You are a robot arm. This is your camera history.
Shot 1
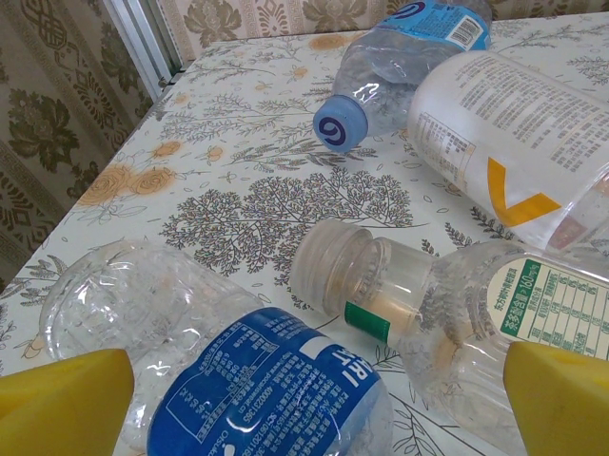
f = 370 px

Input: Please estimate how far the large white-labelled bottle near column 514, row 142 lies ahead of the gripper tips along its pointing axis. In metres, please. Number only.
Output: 0.090
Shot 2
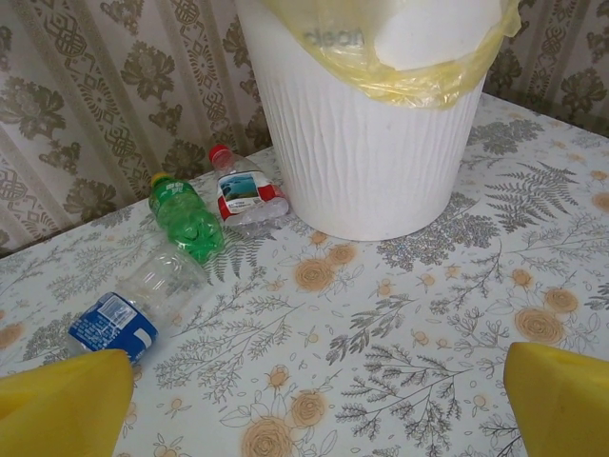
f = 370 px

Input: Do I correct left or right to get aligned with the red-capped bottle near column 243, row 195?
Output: left
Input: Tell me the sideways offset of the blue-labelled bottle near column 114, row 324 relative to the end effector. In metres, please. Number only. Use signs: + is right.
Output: -0.167
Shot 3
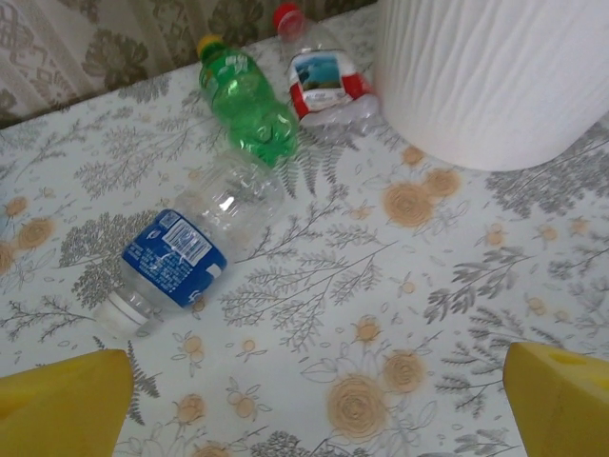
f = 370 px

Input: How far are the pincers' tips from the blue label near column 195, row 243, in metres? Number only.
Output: 0.181
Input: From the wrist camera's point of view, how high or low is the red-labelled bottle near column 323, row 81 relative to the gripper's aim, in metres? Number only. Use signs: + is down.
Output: -0.045
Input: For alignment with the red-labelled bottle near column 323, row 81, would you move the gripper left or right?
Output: right
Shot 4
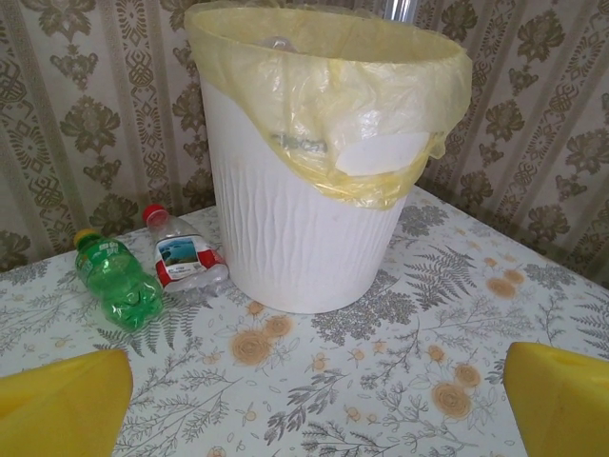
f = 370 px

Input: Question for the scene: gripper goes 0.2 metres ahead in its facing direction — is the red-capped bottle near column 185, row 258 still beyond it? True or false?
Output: True
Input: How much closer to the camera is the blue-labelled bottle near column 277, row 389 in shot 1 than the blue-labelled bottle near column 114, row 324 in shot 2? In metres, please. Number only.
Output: 0.215
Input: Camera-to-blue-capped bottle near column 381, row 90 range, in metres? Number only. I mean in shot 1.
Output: 0.227
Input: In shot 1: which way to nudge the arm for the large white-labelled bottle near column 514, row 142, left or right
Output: right
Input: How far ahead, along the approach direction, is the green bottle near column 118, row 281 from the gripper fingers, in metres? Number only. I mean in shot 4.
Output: 0.260
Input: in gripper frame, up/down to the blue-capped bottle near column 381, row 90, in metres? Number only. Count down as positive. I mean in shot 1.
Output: -0.049
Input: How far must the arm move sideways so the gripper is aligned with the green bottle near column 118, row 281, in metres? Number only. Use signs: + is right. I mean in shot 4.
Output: -0.205
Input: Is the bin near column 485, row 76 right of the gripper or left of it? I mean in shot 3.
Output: right
